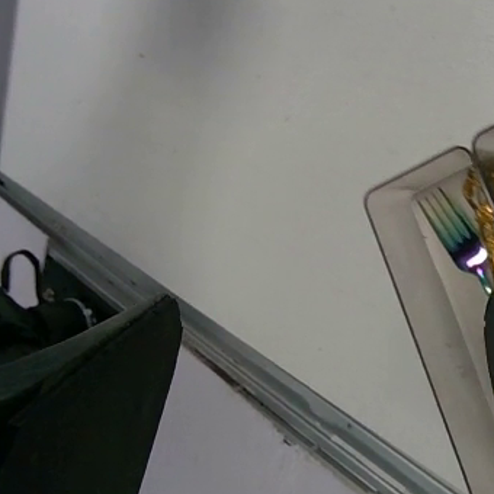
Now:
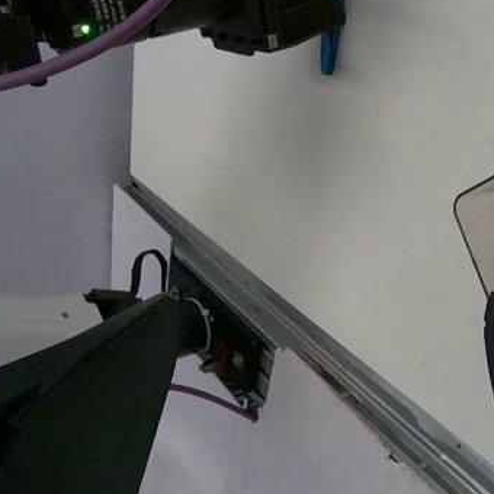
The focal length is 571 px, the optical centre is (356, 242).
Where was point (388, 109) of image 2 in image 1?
[297, 117]
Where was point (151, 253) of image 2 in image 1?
[22, 254]
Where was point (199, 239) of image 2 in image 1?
[80, 239]
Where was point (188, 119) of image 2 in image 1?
[76, 116]
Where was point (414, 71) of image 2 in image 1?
[323, 86]
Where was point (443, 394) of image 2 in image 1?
[339, 376]
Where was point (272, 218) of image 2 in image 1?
[169, 216]
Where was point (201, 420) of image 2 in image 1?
hidden
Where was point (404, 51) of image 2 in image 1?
[315, 67]
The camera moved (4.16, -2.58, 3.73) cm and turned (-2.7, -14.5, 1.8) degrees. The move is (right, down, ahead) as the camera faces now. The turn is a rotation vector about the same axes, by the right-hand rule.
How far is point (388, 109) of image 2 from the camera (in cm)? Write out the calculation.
Match in image 1: (297, 117)
Lens distortion: small
With the camera's turn undone = (297, 117) rotated by (2.7, 14.5, -1.8) degrees = (438, 87)
Parallax in x = 438 - 388 = 50 px
Pixels from centre = 438 - 356 = 82 px
Depth = (focal length · move right - pixels from centre · move ahead) / parallax = (571 · 4.16 - 82 · 3.73) / 50 = (2375.36 - 305.86) / 50 = 2069.5 / 50 = 41.4 cm
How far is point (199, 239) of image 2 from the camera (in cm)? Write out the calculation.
Match in image 1: (80, 239)
Lens distortion: small
With the camera's turn undone = (80, 239) rotated by (2.7, 14.5, -1.8) degrees = (241, 219)
Parallax in x = 241 - 199 = 42 px
Pixels from centre = 241 - 356 = -115 px
Depth = (focal length · move right - pixels from centre · move ahead) / parallax = (571 · 4.16 - (-115) · 3.73) / 42 = (2375.36 - (-428.95)) / 42 = 2804.31 / 42 = 66.8 cm
